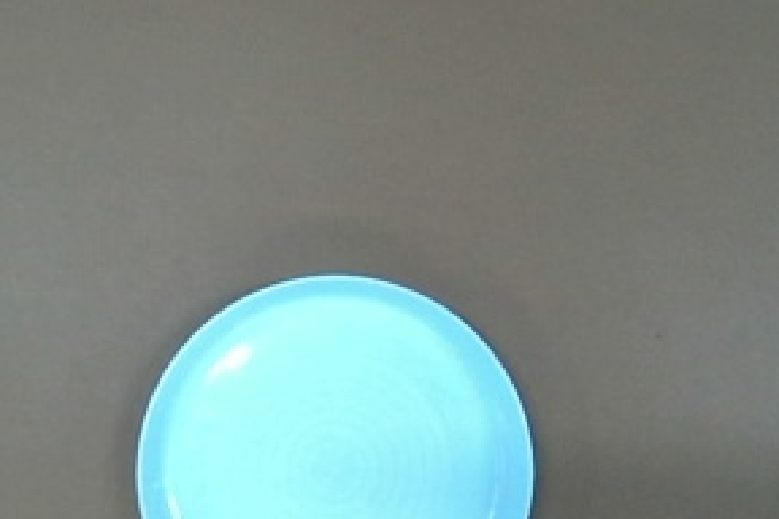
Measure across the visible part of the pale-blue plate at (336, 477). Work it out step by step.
Physical size ~ 18.7 cm
Edge pixels: (136, 474), (534, 474)
Size in the image = 534 - 136 = 398 px
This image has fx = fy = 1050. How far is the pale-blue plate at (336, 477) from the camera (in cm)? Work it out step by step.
Depth = focal length * physical size / size in the image = 1050 * 18.7 / 398 = 49.3 cm
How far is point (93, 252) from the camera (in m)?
0.511
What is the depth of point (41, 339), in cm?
51.1
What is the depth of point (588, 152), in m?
0.513
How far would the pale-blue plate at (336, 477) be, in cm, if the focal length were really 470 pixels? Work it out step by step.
Depth = focal length * physical size / size in the image = 470 * 18.7 / 398 = 22.1 cm
